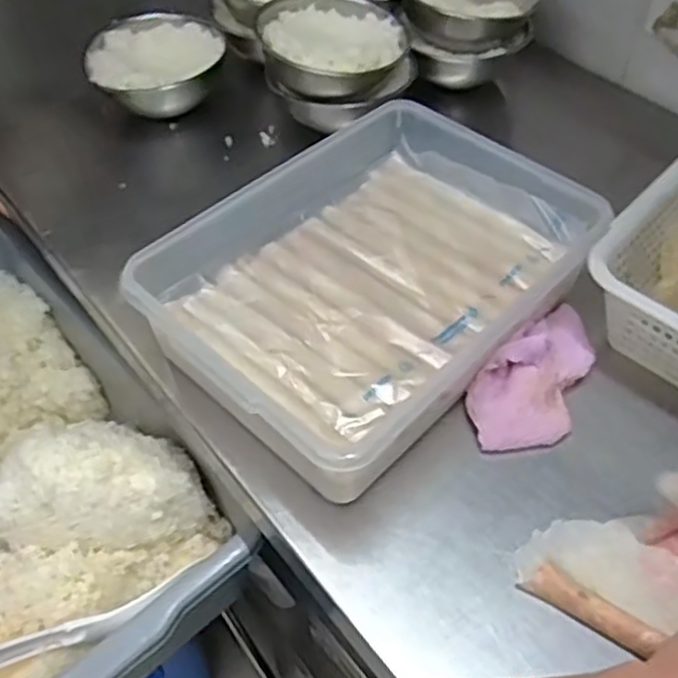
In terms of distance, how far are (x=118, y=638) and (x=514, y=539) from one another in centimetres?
33.1

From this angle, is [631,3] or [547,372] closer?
[547,372]

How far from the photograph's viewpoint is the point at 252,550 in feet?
2.077

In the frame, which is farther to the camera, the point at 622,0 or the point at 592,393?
the point at 622,0

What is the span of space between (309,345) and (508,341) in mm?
169

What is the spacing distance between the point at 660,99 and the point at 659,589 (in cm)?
61.8

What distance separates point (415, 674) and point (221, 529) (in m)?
0.293

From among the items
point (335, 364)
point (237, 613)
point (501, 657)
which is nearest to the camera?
point (501, 657)

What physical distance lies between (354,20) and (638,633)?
0.679 metres

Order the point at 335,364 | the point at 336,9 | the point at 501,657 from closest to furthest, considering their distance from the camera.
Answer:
the point at 501,657, the point at 335,364, the point at 336,9

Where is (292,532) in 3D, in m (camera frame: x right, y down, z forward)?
(-0.035, 0.146, 0.542)

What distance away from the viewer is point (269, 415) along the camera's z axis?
1.640 feet

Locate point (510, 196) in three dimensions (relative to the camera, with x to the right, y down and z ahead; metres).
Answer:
(0.163, -0.135, 0.681)

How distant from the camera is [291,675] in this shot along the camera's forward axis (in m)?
1.235

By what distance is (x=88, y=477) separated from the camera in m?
0.627

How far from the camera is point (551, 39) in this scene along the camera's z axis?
0.948 metres

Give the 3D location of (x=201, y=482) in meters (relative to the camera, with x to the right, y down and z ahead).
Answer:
(-0.135, 0.141, 0.704)

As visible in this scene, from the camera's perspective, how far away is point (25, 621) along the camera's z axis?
0.608 metres

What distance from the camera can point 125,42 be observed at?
2.793 feet

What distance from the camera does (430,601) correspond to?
1.684 feet

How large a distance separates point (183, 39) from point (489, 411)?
1.917 feet

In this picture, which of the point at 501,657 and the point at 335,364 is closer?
the point at 501,657

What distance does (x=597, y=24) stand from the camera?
2.913 feet
